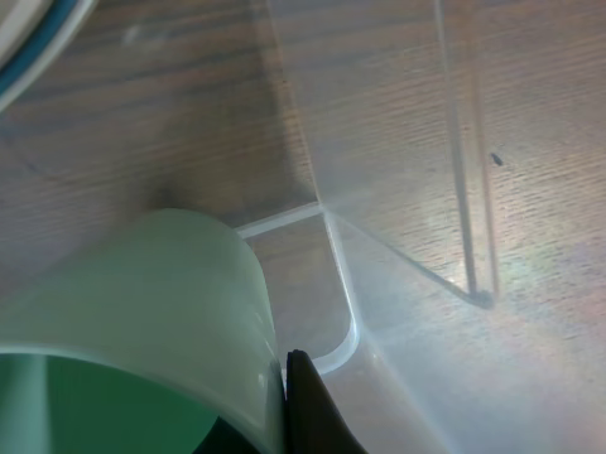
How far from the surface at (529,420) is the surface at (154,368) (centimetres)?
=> About 24.0 cm.
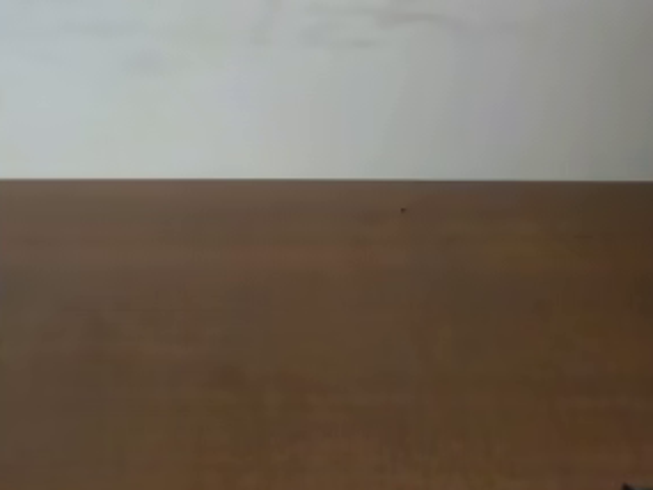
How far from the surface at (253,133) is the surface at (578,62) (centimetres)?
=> About 25.7 cm.
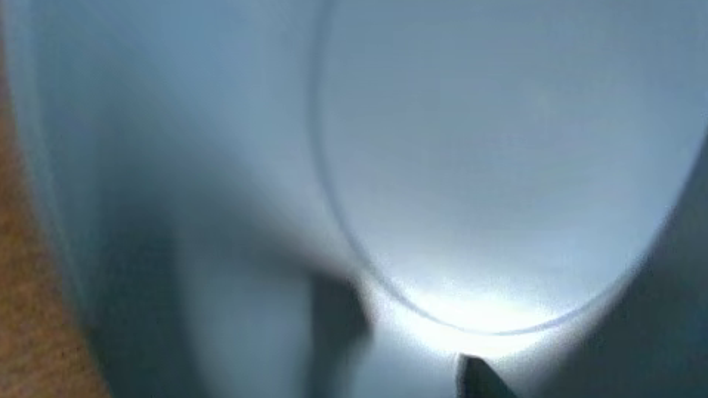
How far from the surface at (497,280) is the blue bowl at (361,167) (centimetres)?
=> About 4.4 cm.
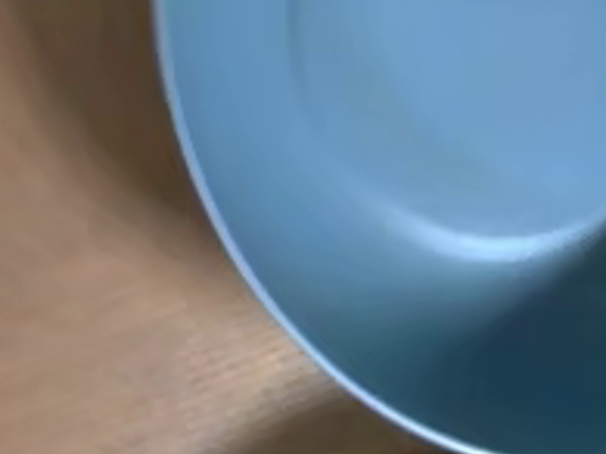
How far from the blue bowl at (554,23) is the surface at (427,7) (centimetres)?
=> About 3.8 cm.
